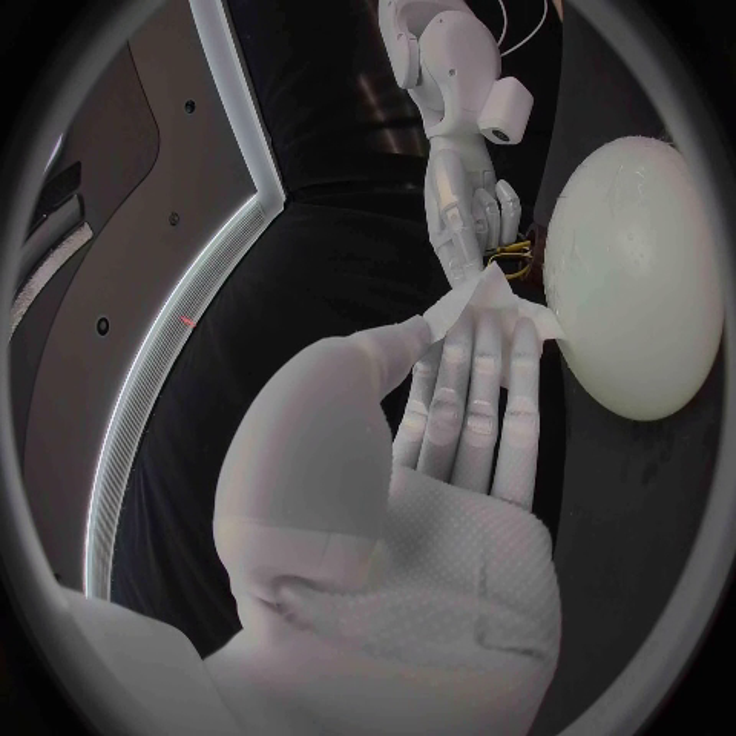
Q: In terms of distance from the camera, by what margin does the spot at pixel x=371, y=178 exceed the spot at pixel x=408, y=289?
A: 239 millimetres
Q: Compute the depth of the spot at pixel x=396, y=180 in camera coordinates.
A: 1012 millimetres
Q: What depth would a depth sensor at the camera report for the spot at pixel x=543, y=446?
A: 482 millimetres
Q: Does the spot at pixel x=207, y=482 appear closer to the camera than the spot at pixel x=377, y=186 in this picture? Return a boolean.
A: true
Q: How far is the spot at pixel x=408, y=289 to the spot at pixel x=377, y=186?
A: 683 millimetres
